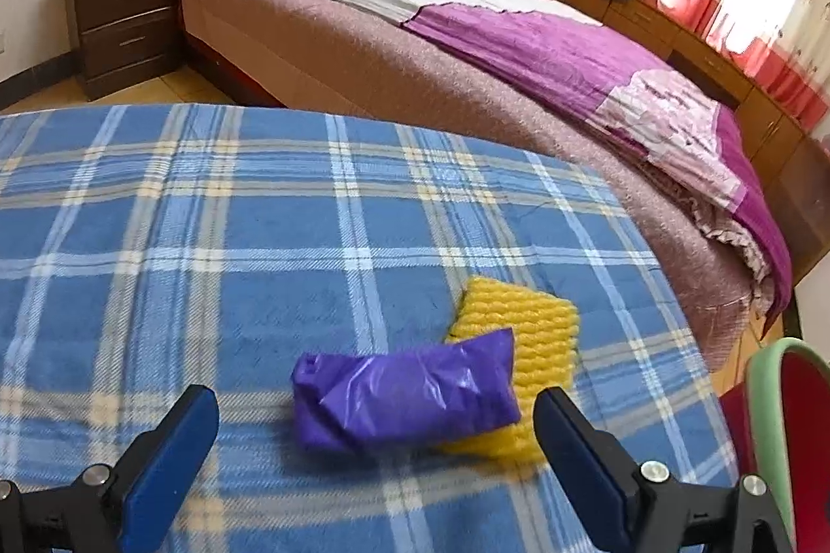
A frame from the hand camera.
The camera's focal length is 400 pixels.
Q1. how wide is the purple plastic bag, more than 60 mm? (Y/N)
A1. N

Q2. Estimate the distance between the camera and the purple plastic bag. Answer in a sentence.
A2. Along the camera's viewing axis, the purple plastic bag is 120 mm out.

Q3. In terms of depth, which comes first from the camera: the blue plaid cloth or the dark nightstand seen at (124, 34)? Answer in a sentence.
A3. In this photo, of the blue plaid cloth and the dark nightstand seen at (124, 34), the one closer to the camera is the blue plaid cloth.

